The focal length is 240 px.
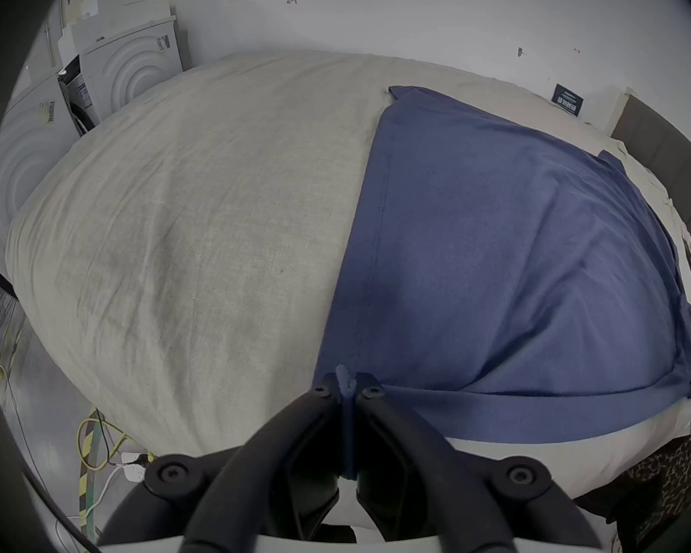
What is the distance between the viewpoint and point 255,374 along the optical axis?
0.113 meters

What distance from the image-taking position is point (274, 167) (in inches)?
7.89

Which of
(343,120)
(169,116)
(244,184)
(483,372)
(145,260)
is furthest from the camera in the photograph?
(169,116)

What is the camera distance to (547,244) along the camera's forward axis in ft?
0.524

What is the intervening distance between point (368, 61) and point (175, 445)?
838 millimetres

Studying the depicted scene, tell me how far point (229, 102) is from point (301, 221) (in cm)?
32.7

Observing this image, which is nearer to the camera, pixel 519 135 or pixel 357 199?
pixel 357 199

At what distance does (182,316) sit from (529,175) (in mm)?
346

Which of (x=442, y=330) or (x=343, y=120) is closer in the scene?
(x=442, y=330)

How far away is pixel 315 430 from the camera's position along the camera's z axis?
7.0 centimetres

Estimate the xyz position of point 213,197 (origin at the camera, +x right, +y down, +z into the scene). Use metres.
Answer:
(-0.112, -0.066, 0.179)

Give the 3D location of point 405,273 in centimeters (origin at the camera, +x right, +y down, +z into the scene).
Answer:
(3.6, -0.2, 14.5)

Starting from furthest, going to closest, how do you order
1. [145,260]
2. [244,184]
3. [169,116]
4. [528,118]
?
[528,118], [169,116], [244,184], [145,260]

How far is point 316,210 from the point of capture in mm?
172

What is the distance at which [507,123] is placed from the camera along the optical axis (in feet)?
0.909

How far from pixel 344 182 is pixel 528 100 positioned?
2.675 feet

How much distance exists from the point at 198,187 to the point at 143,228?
2.48 inches

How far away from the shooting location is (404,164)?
0.200 metres

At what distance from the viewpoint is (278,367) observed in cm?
11.5

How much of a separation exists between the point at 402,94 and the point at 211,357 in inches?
15.36

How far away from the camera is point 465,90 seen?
400 millimetres

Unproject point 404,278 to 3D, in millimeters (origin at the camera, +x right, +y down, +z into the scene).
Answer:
(35, 2, 144)

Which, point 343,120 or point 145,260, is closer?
point 145,260
